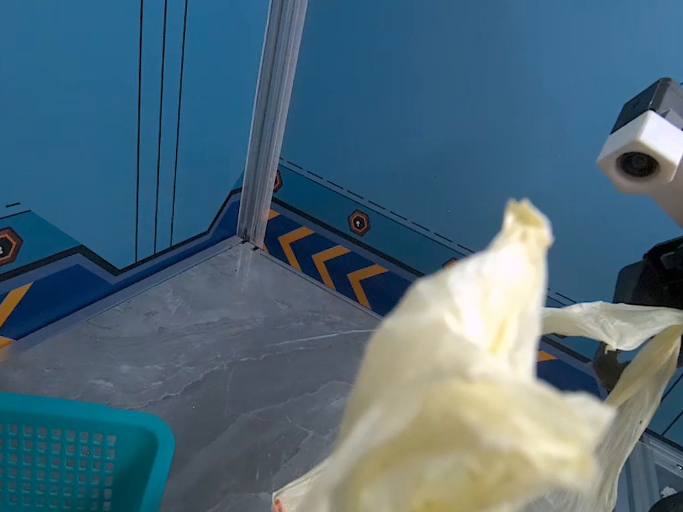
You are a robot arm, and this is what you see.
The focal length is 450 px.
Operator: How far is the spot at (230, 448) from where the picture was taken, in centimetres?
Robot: 50.5 cm
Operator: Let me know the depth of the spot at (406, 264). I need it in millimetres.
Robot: 827 mm
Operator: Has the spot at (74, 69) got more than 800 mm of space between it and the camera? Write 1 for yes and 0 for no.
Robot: 0
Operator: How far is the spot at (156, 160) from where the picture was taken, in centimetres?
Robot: 67.9 cm
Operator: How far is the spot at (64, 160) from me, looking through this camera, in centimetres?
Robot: 55.4 cm
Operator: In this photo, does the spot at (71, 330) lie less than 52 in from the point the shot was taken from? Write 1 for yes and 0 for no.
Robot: 1
